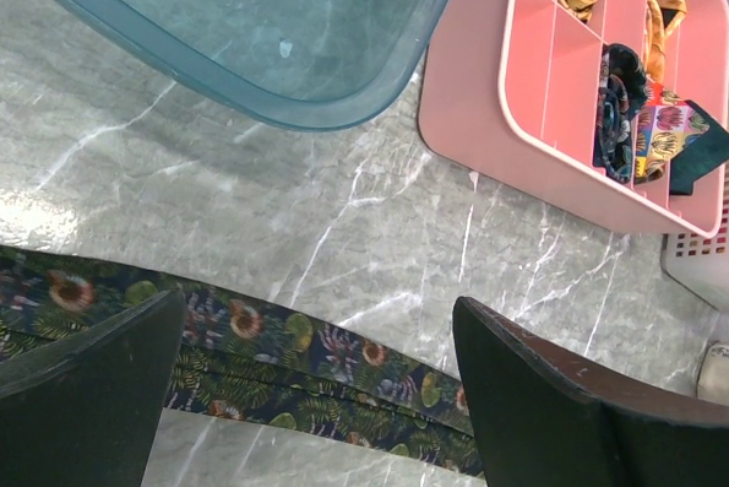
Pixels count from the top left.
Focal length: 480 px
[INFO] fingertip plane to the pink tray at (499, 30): 0.195 m
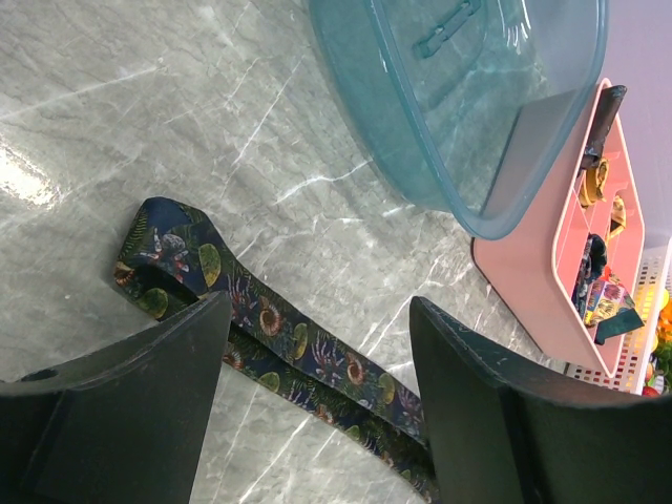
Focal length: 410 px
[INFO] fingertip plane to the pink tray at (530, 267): 0.148 m
